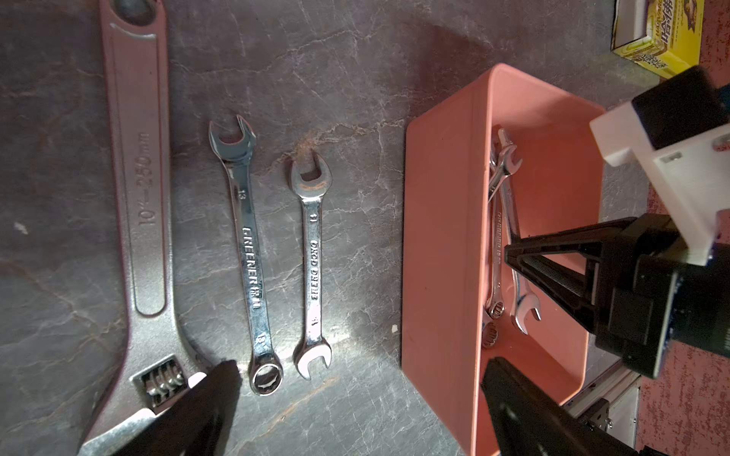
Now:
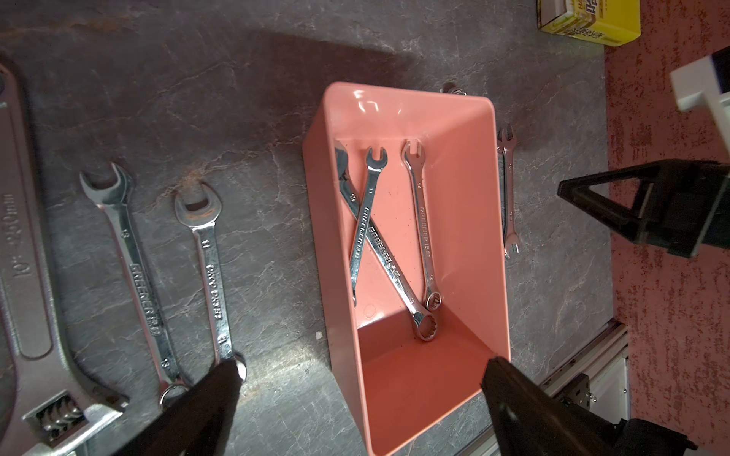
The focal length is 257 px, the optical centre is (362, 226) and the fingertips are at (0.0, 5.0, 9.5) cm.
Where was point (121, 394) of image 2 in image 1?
[214, 366]
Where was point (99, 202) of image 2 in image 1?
[223, 157]
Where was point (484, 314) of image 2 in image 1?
[558, 331]
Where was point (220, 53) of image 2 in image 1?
[347, 20]
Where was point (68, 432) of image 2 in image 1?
[169, 400]
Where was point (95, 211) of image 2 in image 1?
[216, 166]
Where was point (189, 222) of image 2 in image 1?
[301, 192]
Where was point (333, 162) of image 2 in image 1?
[487, 148]
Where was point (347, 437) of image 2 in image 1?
[405, 436]
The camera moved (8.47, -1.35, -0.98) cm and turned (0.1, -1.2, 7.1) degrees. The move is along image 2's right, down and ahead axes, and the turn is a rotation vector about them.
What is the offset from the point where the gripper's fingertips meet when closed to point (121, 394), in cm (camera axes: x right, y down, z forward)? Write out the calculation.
Match in image 1: (214, 366)
Lens distortion: small
Corrected for the turn = (214, 366) rotated by (-0.1, 1.2, -7.1) degrees = (239, 382)
Shift in x = 239 - 121 = 118 px
Pixels from centre = 239 - 362 = -123 px
Depth = (focal length * move right - pixels from centre * move ahead) / shift = (257 * 8.47 - (-123) * (-0.98)) / 118 = (2176.79 - 120.54) / 118 = 2056.25 / 118 = 17.4 cm
Right of the camera ~ -16.4 cm
Down from the camera ~ 10.7 cm
Offset = (right, down, depth) - fingertips = (-16.4, 10.7, 17.4) - (0.0, 5.0, 9.5) = (-16.4, 5.7, 7.9) cm
Would the fingertips close on that exact spot? no
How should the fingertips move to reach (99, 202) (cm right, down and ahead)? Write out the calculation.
Match in image 1: (223, 157)
Lens distortion: small
Corrected for the turn = (223, 157) rotated by (-0.1, 1.2, -7.1) degrees = (223, 175)
Shift in x = 223 - 99 = 124 px
Pixels from centre = 223 - 362 = -139 px
Depth = (focal length * move right - pixels from centre * move ahead) / shift = (257 * 8.47 - (-139) * (-0.98)) / 124 = (2176.79 - 136.22) / 124 = 2040.57 / 124 = 16.5 cm
Right of the camera ~ -17.0 cm
Down from the camera ~ -1.4 cm
Offset = (right, down, depth) - fingertips = (-17.0, -1.4, 16.5) - (0.0, 5.0, 9.5) = (-17.0, -6.4, 7.0) cm
Would the fingertips close on that exact spot? no
